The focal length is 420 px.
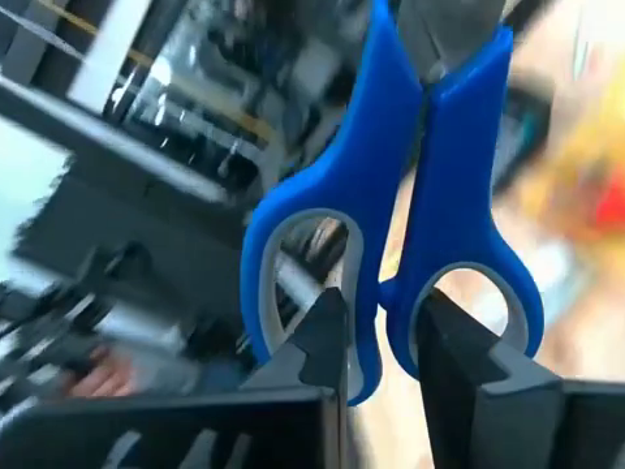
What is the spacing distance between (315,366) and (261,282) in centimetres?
4.0

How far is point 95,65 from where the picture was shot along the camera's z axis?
3.073 meters

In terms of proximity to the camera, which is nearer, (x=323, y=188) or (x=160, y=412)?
(x=160, y=412)

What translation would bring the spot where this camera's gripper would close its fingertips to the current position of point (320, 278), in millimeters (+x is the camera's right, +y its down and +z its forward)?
(-1, 64, 694)

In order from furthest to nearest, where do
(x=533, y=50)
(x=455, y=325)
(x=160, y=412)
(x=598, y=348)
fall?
(x=533, y=50) > (x=598, y=348) > (x=455, y=325) > (x=160, y=412)

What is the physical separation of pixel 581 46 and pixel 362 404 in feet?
1.844

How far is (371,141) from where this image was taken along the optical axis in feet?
0.286

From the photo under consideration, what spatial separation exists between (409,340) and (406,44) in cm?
6.4

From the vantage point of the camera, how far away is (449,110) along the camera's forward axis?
3.32 inches

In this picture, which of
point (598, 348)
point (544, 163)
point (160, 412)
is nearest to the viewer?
point (160, 412)

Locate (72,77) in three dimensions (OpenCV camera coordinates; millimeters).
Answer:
(-1725, -1132, 3143)

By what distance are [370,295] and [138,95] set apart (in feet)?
11.313

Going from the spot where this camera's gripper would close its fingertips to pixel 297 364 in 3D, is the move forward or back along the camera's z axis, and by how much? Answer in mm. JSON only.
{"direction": "back", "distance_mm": 42}

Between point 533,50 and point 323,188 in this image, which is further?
point 533,50

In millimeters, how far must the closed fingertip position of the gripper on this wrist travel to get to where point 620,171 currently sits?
412

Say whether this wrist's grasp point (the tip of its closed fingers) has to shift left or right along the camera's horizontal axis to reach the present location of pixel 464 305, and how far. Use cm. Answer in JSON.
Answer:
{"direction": "right", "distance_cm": 16.0}

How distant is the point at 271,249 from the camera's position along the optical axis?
3.89 inches

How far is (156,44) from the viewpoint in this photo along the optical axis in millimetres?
2973

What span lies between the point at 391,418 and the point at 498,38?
0.487 m

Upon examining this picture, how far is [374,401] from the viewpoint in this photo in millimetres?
530

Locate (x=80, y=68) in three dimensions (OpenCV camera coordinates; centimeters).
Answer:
(-164.7, -118.2, 309.8)

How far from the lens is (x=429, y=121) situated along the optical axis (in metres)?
0.087

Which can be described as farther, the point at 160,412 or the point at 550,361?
the point at 550,361

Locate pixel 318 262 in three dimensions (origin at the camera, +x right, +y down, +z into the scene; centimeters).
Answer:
(1.3, 5.3, 80.2)

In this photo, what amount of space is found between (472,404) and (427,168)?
0.048 m

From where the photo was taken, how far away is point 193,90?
3081mm

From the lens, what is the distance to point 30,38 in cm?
305.7
